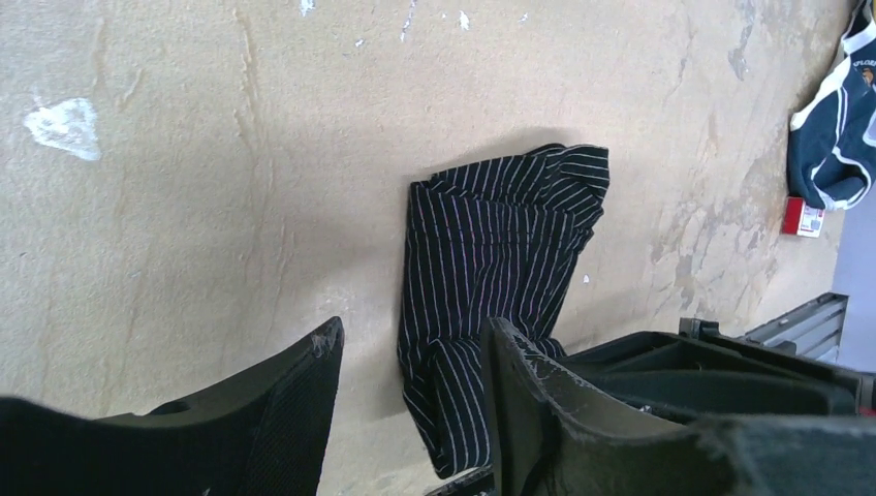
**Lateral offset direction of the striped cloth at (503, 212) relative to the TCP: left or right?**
Right.

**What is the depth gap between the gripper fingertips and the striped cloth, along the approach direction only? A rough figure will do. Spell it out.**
Eight centimetres.

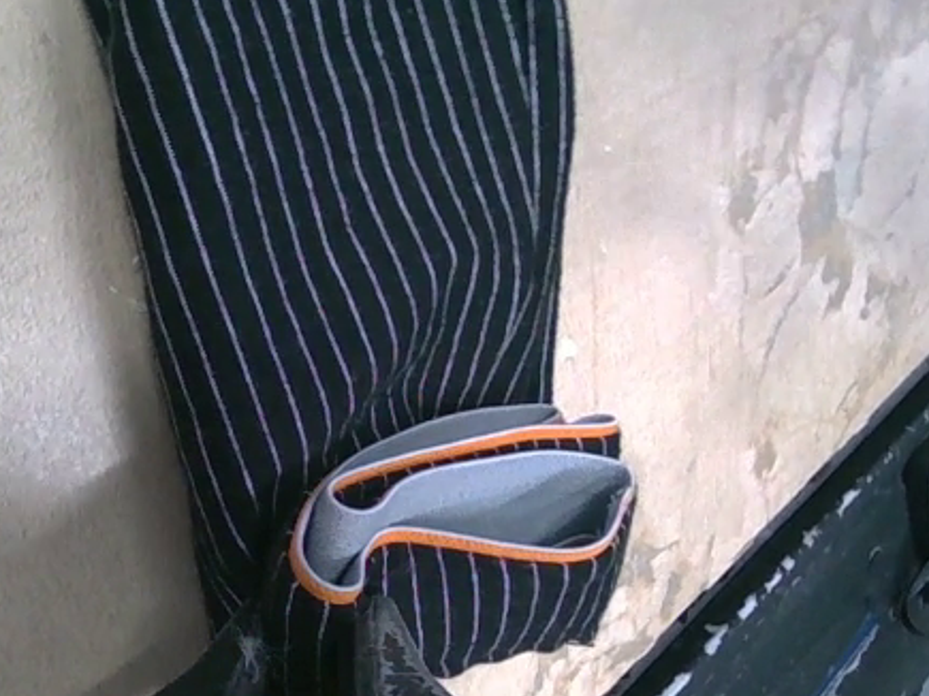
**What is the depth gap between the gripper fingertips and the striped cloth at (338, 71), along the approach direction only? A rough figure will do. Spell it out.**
Six centimetres.

